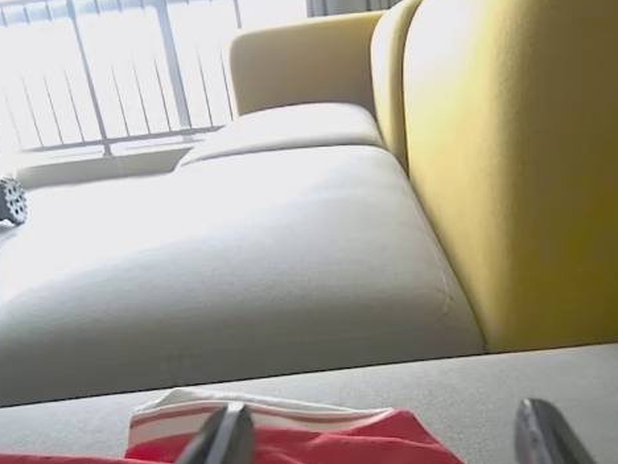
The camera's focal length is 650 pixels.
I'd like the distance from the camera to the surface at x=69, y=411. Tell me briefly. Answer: From the lens, the surface at x=69, y=411 is about 44.6 centimeters away.
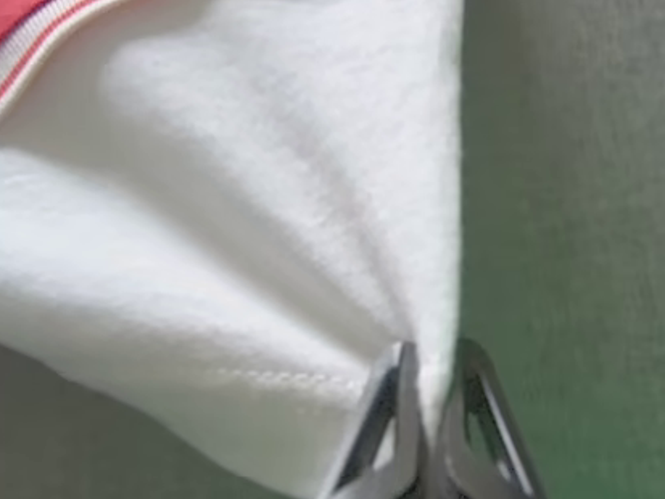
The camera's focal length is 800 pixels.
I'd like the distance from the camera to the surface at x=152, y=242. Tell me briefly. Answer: From the lens, the surface at x=152, y=242 is about 15.3 centimeters away.
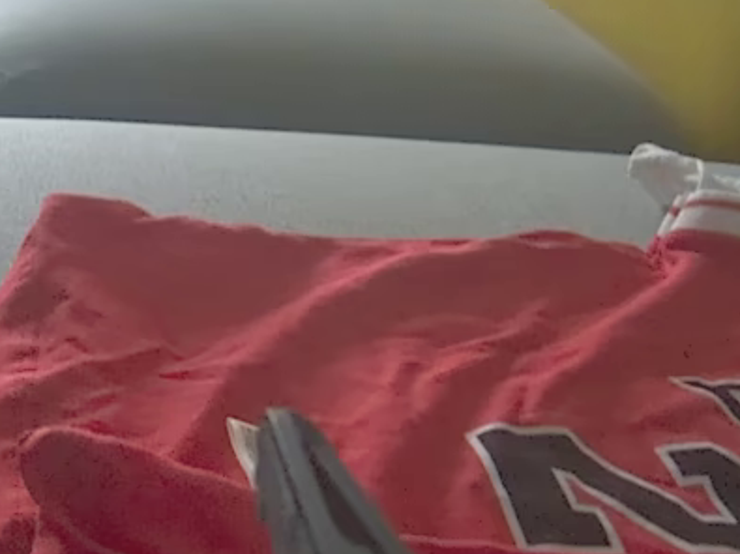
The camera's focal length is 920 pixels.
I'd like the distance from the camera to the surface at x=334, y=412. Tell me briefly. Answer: From the lens, the surface at x=334, y=412 is about 27.9 centimeters away.
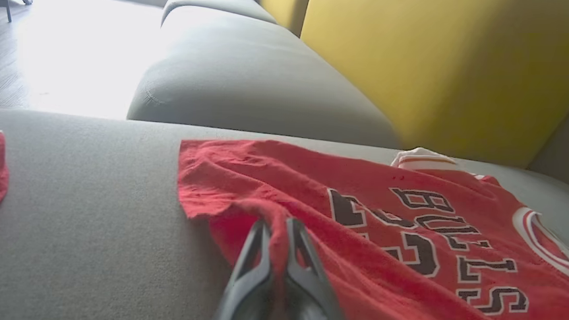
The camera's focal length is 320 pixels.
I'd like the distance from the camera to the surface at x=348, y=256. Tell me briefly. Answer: From the lens, the surface at x=348, y=256 is about 22.5 centimeters away.
